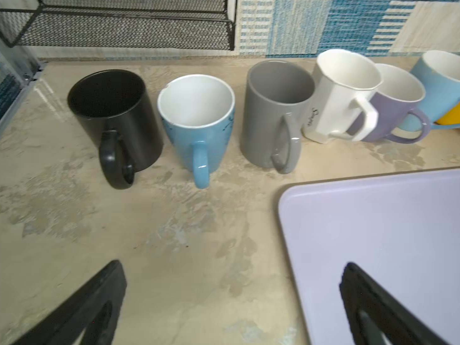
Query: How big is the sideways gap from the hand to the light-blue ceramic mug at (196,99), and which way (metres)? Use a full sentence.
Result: To be in line with the light-blue ceramic mug at (196,99), the fingertips should slide 0.051m left.
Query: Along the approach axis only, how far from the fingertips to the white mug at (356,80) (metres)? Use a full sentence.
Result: The axial distance from the jaws to the white mug at (356,80) is 0.247m.
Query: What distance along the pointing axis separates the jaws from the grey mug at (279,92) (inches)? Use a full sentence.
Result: Along where the gripper points, the separation between its tips and the grey mug at (279,92) is 8.9in.
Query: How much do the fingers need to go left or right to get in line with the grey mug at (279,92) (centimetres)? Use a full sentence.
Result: In the left-right direction, the grey mug at (279,92) is displaced from the claw by 5.8cm right.
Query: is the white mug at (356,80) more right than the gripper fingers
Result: yes
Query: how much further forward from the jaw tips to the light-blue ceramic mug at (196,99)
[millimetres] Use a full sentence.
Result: In the pointing direction, the distance still to close between the jaws and the light-blue ceramic mug at (196,99) is 204mm.
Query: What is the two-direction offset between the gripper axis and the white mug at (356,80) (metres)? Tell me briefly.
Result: Move 0.170m right and 0.042m up.
